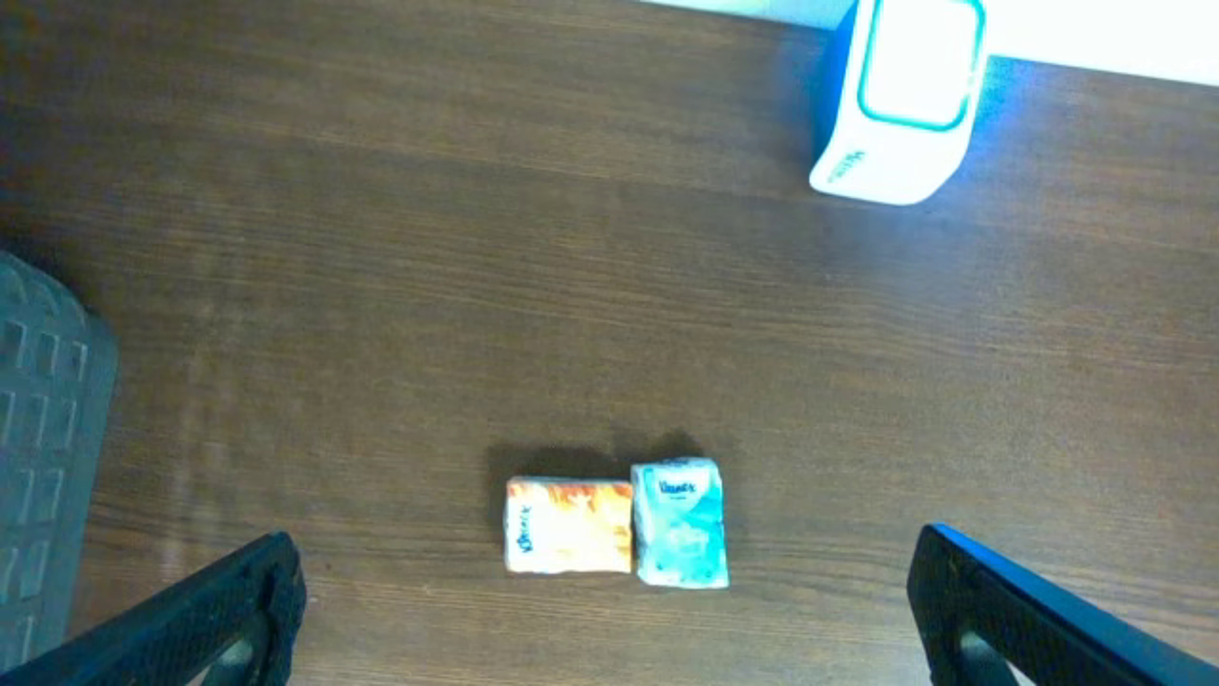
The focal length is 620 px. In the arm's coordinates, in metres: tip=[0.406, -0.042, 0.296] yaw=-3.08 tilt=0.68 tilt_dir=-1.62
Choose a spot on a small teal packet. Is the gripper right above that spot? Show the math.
Small teal packet: pixel (679, 486)
Where the gripper would land: (567, 506)
Error right in the picture: about 0.066 m
Error up in the picture: about 0.011 m
Picture right, in the arm's axes = (cos(yaw), sin(yaw)) = (cos(-3.08), sin(-3.08)) = (-0.998, -0.062)
Picture up, in the arm's axes = (-sin(yaw), cos(yaw)) = (0.062, -0.998)
Move = error right * picture right + error up * picture up = 0.066 * (-0.998, -0.062) + 0.011 * (0.062, -0.998) = (-0.065, -0.015) m
Goal = tip + move = (0.406, -0.042) + (-0.065, -0.015) = (0.341, -0.057) m
Distance to move = sqrt((-0.065)^2 + (-0.015)^2) = 0.067 m
Lined up (within 0.02 m)? 0.067 >= 0.02, so no
